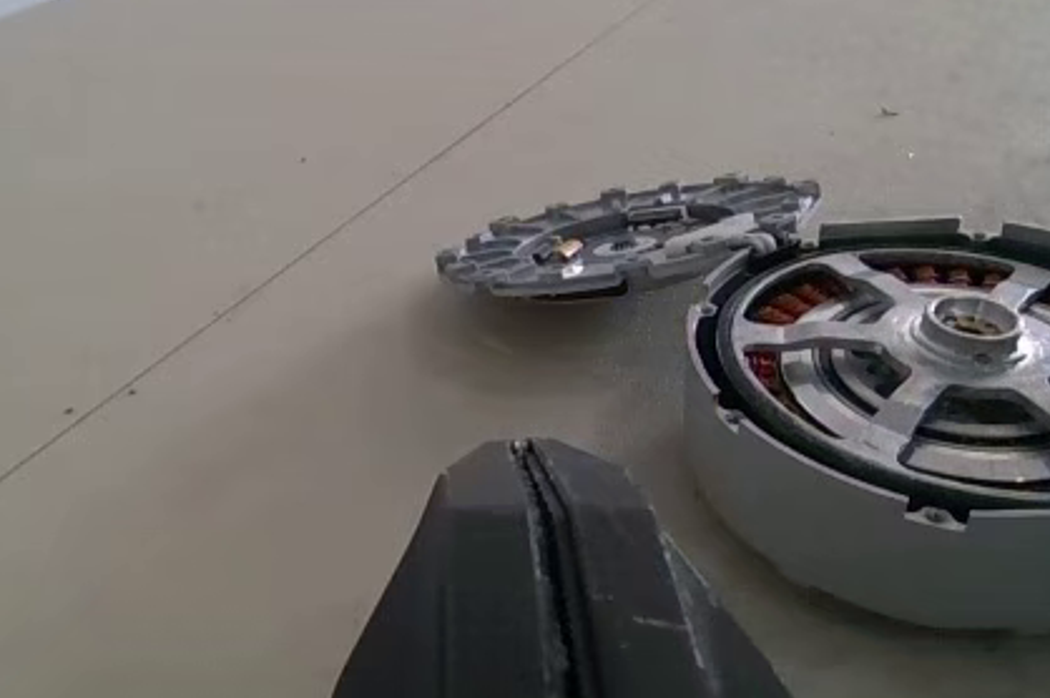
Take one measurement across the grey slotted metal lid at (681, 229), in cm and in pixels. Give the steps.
Physical size ~ 8.5 cm
Edge pixels: (444, 273), (815, 205)
Size in pixels = sqrt((815 - 444)**2 + (273 - 205)**2) = 377 px
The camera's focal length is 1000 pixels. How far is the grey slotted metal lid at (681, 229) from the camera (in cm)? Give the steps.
Depth = focal length * physical size / size in pixels = 1000 * 8.5 / 377 = 22.5 cm
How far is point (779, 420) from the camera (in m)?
0.16
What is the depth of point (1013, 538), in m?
0.14
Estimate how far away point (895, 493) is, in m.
0.14
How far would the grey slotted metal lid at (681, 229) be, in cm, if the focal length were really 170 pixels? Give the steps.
Depth = focal length * physical size / size in pixels = 170 * 8.5 / 377 = 3.8 cm
